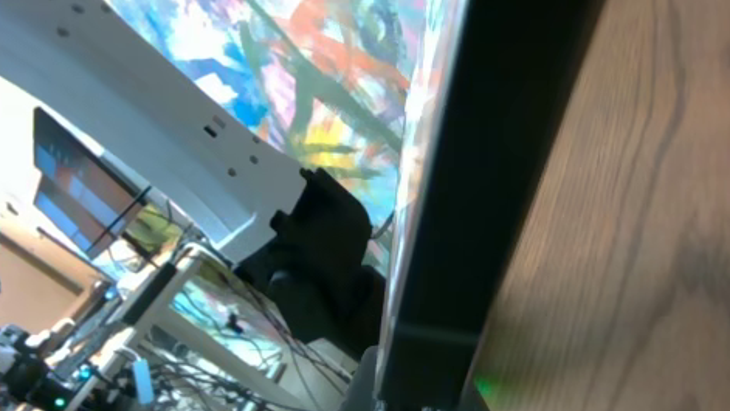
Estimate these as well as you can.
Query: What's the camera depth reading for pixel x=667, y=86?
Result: 40.6 cm
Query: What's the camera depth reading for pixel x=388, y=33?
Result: 89.6 cm
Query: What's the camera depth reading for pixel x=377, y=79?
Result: 99.2 cm
